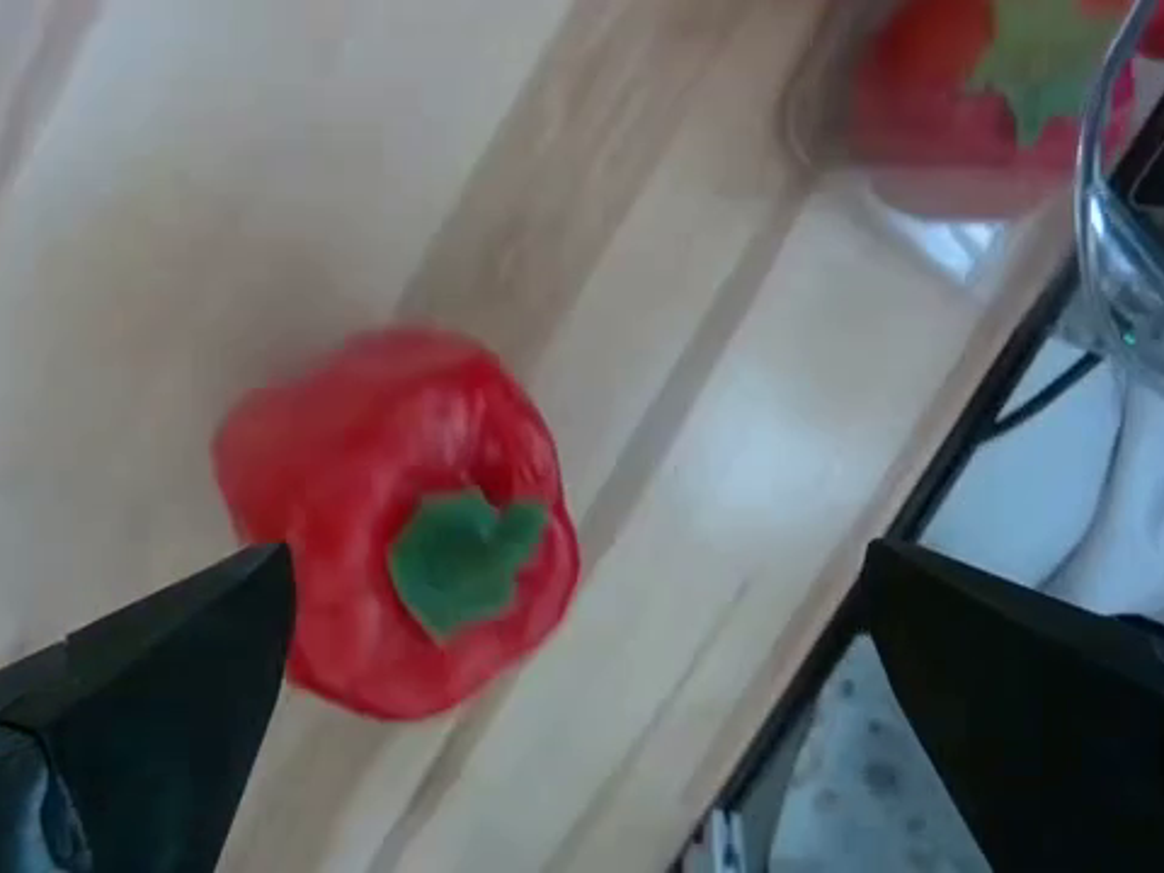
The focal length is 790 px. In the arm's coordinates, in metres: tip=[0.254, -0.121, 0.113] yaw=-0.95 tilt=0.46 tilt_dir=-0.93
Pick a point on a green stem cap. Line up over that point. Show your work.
Green stem cap: pixel (457, 571)
Spot straight below the gripper: (446, 469)
Offset right in the image ~ -0.001 m
Offset up in the image ~ -0.019 m
Image right, in the arm's axes = (cos(yaw), sin(yaw)) = (cos(-0.95), sin(-0.95)) = (0.582, -0.813)
Image up, in the arm's axes = (-sin(yaw), cos(yaw)) = (0.813, 0.582)
Move = offset right * image right + offset up * image up = -0.001 * (0.582, -0.813) + (-0.019) * (0.813, 0.582) = (-0.016, -0.010) m
New position = tip + move = (0.254, -0.121) + (-0.016, -0.010) = (0.238, -0.131) m
Distance to move = sqrt((-0.016)**2 + (-0.010)**2) = 0.019 m
Already lined up (within 0.02 m)? 0.019 < 0.02, so yes
